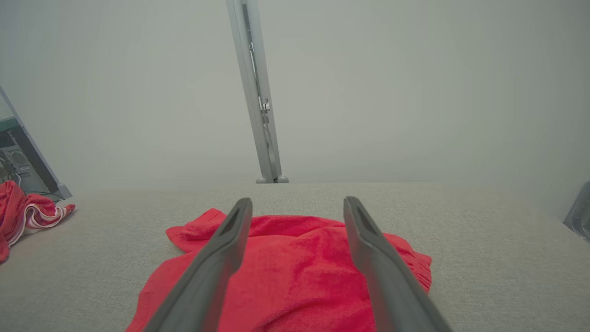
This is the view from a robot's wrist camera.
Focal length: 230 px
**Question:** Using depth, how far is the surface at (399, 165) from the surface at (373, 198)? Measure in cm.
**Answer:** about 36.2 centimeters

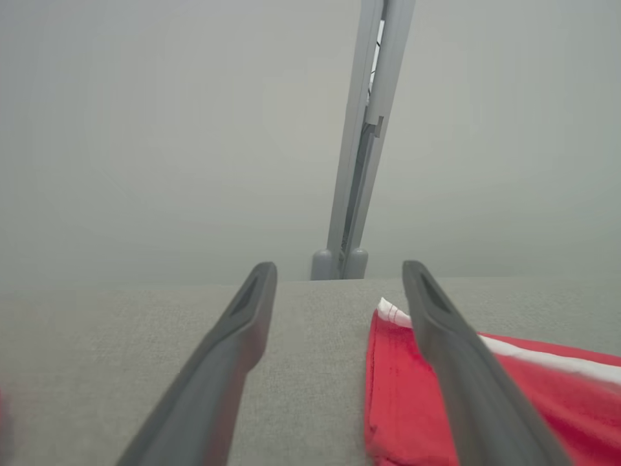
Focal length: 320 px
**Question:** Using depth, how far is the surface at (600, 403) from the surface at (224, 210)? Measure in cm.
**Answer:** about 54.2 centimeters

